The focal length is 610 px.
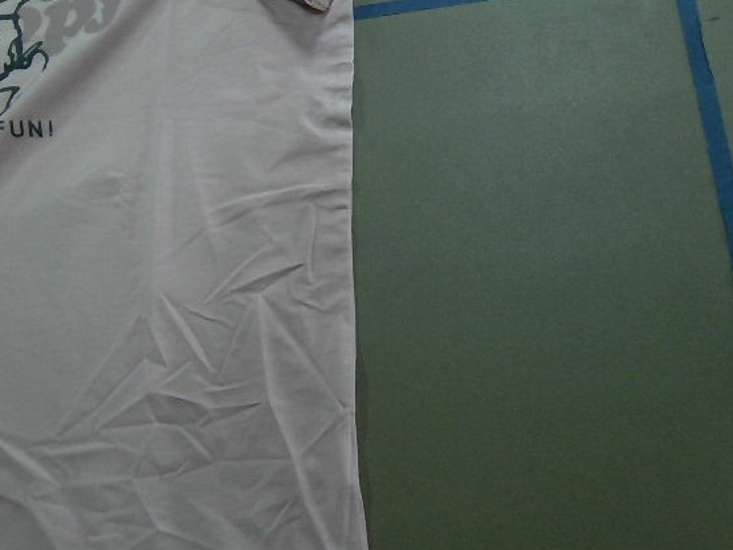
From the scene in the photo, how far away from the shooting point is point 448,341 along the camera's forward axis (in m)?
0.299

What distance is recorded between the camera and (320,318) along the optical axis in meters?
0.313

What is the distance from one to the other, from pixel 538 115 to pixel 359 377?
0.166 m

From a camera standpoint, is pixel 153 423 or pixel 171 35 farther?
pixel 171 35

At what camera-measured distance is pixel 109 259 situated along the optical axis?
1.127 feet

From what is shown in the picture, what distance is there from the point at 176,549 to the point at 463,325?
0.573 ft

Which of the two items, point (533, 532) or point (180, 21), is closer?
point (533, 532)

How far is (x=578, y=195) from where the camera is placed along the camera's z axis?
12.15 inches

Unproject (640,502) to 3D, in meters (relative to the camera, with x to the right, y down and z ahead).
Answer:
(0.119, 0.099, 0.265)

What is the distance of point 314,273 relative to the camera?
1.052 ft

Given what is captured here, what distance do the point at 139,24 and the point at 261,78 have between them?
9.5 cm

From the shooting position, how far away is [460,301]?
0.304m

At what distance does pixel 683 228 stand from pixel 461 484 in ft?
0.530

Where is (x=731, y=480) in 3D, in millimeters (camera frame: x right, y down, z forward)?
(156, 88, 261)

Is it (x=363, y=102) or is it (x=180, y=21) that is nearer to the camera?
(x=363, y=102)

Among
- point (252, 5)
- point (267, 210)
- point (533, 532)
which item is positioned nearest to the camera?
point (533, 532)

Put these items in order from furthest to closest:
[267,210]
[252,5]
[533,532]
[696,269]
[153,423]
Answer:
[252,5] > [267,210] > [153,423] > [696,269] > [533,532]

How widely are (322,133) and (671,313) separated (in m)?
0.202

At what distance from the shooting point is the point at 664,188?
302 millimetres

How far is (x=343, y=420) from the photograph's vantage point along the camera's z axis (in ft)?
0.968

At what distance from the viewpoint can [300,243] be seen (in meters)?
0.327

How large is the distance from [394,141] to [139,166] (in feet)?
0.488

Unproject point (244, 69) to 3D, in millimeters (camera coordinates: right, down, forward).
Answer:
(-73, -122, 366)
